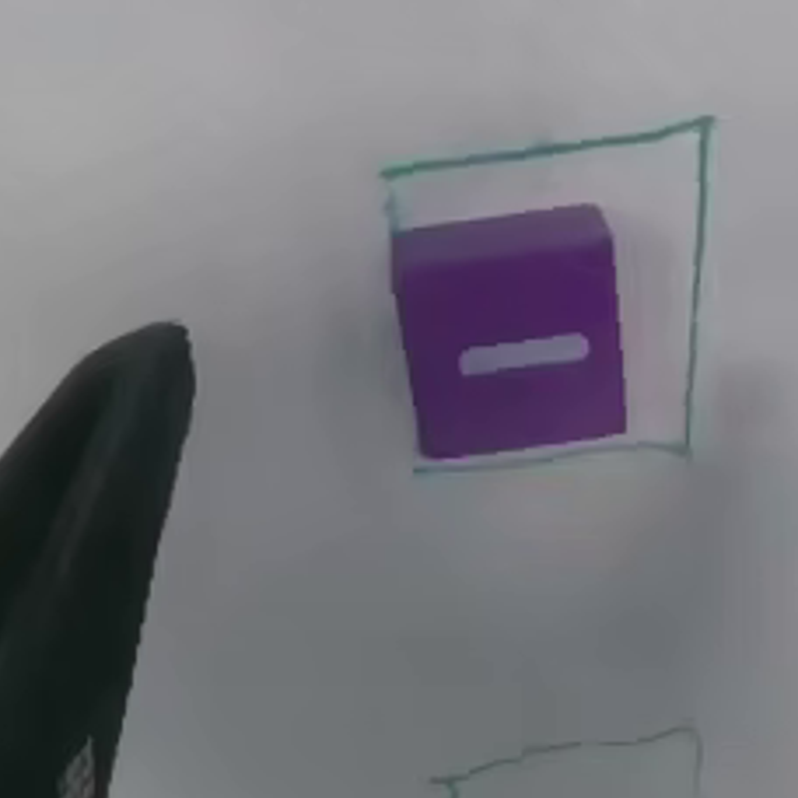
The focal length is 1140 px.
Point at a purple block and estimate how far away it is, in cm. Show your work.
Position in the image: (505, 281)
Edges: (496, 219), (529, 444)
Size in the image = sqrt((529 - 496)^2 + (444 - 219)^2) = 227 px
Actual size ≈ 3.1 cm
Depth = focal length * actual size / size in the image = 1140 * 3.1 / 227 = 15.6 cm
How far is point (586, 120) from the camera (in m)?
0.157
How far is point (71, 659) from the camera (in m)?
0.093
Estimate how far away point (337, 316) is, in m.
0.168
